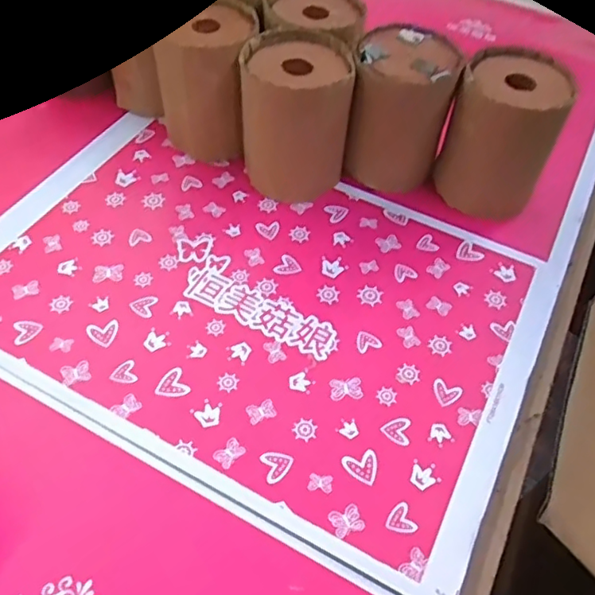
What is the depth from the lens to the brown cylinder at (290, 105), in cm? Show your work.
Edges: (294, 29), (303, 203)
Actual size across the view ≈ 14.3 cm
Size in the image = √((303 − 294)² + (203 − 29)²) = 174 px
Focal length ≈ 590 px
Distance from the camera = focal length × actual size / size in the image = 590 × 14.3 / 174 = 48.5 cm
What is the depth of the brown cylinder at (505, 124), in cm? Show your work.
Edges: (538, 52), (463, 213)
Actual size across the view ≈ 14.6 cm
Size in the image = √((538 − 463)² + (213 − 52)²) = 178 px
Distance from the camera = focal length × actual size / size in the image = 590 × 14.6 / 178 = 48.4 cm
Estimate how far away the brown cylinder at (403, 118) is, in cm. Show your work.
Edges: (422, 27), (369, 188)
Actual size across the view ≈ 14.1 cm
Size in the image = √((422 − 369)² + (188 − 27)²) = 169 px
Distance from the camera = focal length × actual size / size in the image = 590 × 14.1 / 169 = 49.2 cm
